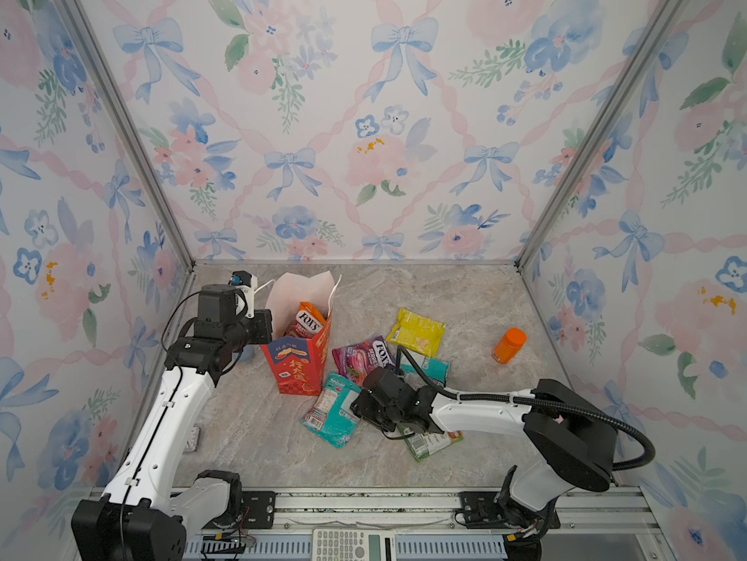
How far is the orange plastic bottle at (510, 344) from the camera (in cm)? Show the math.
Edges: (498, 361), (521, 328)
Actual size ≈ 10.9 cm
Size in the image = √((521 − 498)² + (361 − 328)²) = 40 px
Focal length ≈ 350 px
Depth = focal length × actual size ÷ size in the image = 350 × 10.9 ÷ 40 = 95.4 cm
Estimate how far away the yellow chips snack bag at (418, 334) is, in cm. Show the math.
Edges: (396, 325), (441, 342)
Actual size ≈ 13.9 cm
Size in the image = √((441 − 396)² + (342 − 325)²) = 48 px
Depth = focal length × actual size ÷ size in the image = 350 × 13.9 ÷ 48 = 101.4 cm
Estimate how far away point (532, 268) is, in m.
1.22
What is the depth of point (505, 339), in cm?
91.6
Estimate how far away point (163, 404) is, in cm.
46.5
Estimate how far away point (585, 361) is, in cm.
94.2
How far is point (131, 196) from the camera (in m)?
0.93
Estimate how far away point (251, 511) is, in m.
0.75
